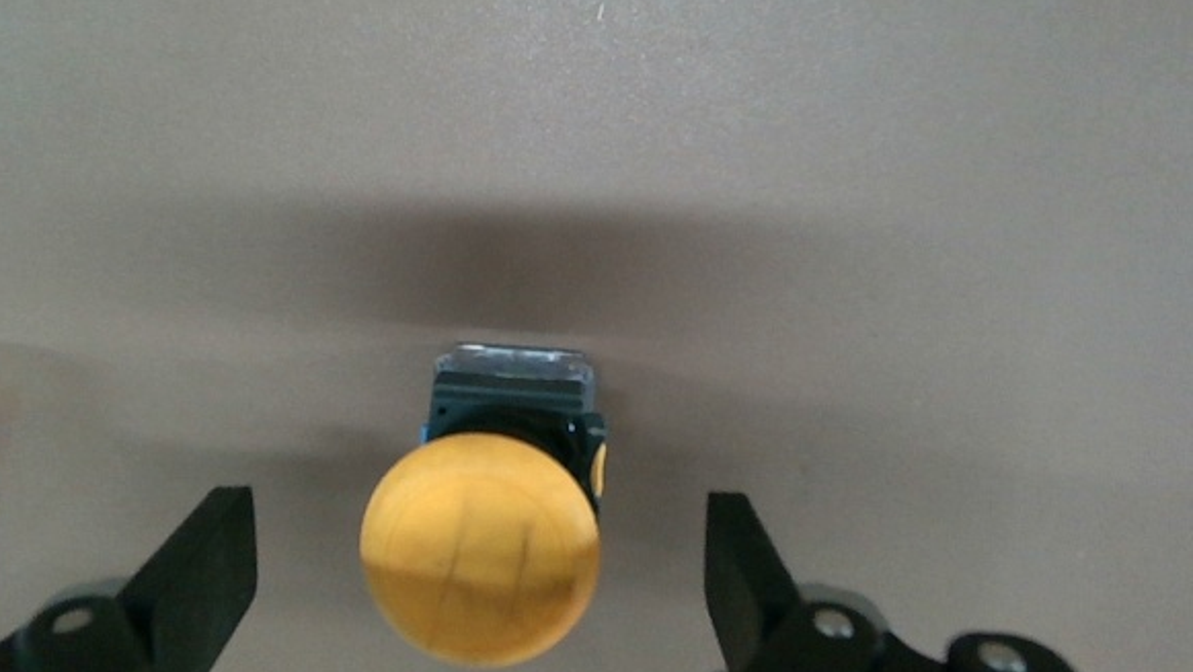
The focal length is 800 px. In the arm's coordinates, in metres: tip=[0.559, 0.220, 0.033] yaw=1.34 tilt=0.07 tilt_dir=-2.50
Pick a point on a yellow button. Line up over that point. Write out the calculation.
Yellow button: pixel (479, 549)
Spot straight below the gripper: (488, 514)
Error right in the picture ≈ 0.003 m
Error up in the picture ≈ 0.012 m (measured parallel to the ground, though from here the point appears below the landing spot)
Picture right, in the arm's axes = (cos(yaw), sin(yaw)) = (cos(1.34), sin(1.34)) = (0.229, 0.973)
Picture up, in the arm's axes = (-sin(yaw), cos(yaw)) = (-0.973, 0.229)
Move = error right × picture right + error up × picture up = 0.003 × (0.229, 0.973) + 0.012 × (-0.973, 0.229) = (-0.011, 0.006) m
Target = tip + move = (0.559, 0.220) + (-0.011, 0.006) = (0.548, 0.226) m
Distance to move = √((-0.011)² + 0.006²) = 0.013 m
Lined up already (within 0.02 m)? 0.013 < 0.02, so yes
